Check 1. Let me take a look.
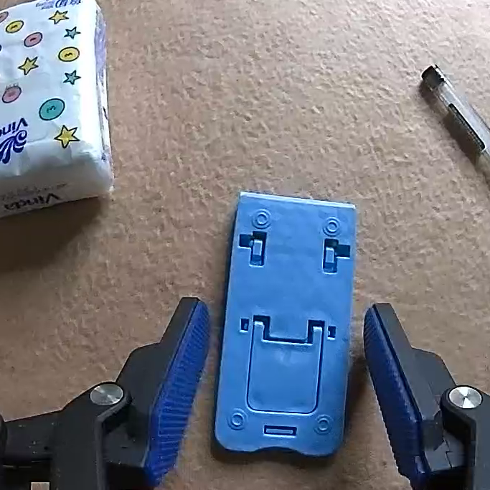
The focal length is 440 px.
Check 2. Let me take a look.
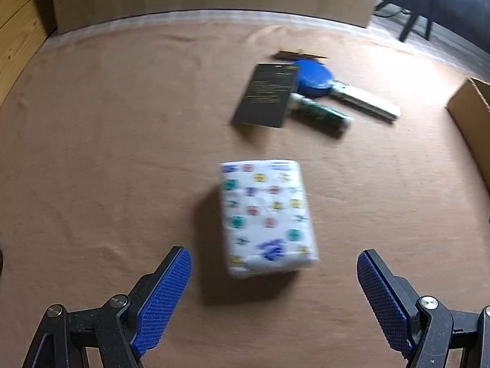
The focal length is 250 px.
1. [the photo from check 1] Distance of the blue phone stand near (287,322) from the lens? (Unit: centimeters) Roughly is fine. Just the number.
12
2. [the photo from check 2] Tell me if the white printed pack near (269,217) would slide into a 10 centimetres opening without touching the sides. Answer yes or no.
yes
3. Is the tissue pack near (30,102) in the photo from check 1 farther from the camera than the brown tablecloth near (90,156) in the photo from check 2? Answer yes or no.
no
